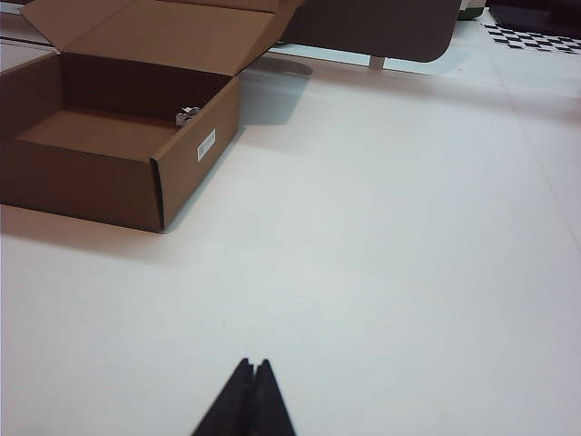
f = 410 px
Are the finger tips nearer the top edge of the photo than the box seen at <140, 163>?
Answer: No.
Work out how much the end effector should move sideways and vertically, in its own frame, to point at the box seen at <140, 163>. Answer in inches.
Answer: It's 3.9 in left and 1.2 in down in the gripper's frame.
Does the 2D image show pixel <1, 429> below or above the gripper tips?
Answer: In the 2D image, pixel <1, 429> is below the gripper tips.
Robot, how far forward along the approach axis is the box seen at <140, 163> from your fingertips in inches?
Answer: Approximately 7.4 in.
